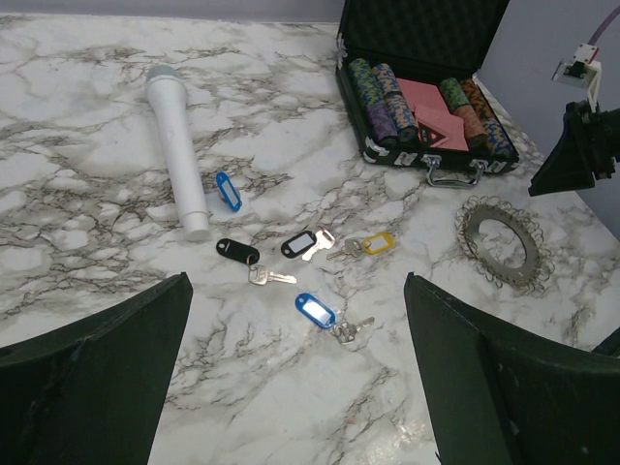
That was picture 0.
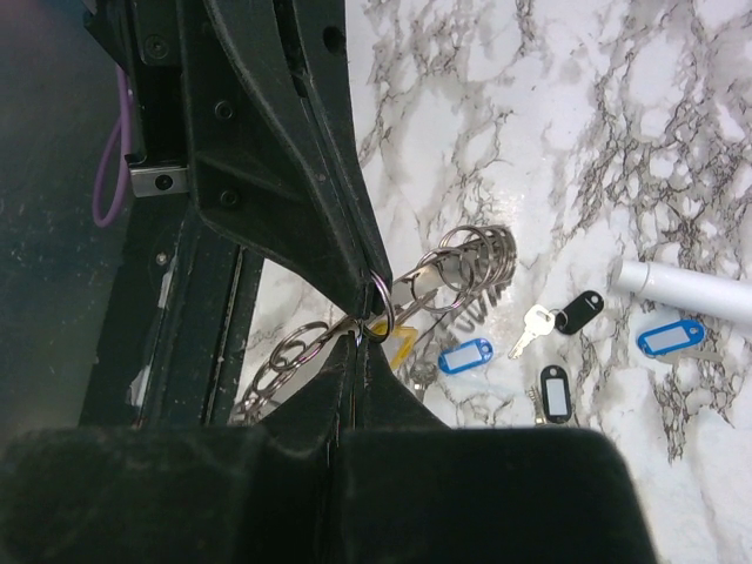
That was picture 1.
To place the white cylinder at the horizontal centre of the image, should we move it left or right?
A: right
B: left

B

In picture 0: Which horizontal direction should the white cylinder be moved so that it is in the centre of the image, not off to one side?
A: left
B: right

B

